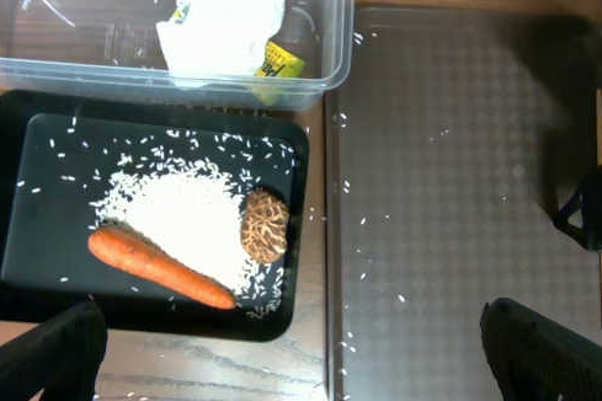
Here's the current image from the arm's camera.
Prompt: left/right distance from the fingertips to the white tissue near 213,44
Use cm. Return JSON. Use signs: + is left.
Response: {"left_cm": 6.9}

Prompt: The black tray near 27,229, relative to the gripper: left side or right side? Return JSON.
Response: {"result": "left"}

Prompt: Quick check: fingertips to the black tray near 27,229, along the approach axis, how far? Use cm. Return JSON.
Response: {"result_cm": 22.8}

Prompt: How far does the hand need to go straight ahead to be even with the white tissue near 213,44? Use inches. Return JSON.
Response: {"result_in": 11.3}

